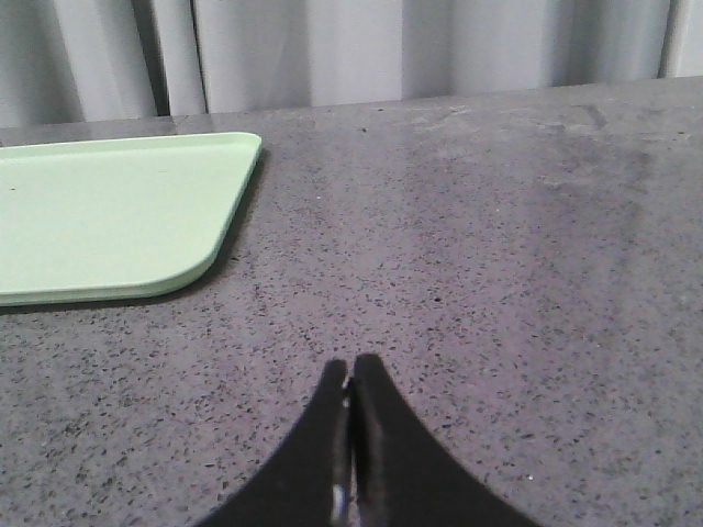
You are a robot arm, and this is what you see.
Out of pixel (666, 239) and pixel (344, 190), which is closer in?
Options: pixel (344, 190) | pixel (666, 239)
pixel (666, 239)
Can you tell if pixel (235, 225) is closer to the camera than pixel (455, 22)?
Options: No | Yes
Yes
Let me check the distance from pixel (235, 225) to pixel (333, 408).
Options: 0.608 metres | 0.286 metres
0.286 metres
What is the Euclidean distance between pixel (344, 190) and pixel (666, 239)?
Options: 0.209 metres | 0.311 metres
0.209 metres
Check if pixel (333, 408) is closer to camera than pixel (490, 81).
Options: No | Yes
Yes
What's the distance to pixel (111, 334) from the camera position?
Options: 0.185 metres | 0.264 metres
0.264 metres
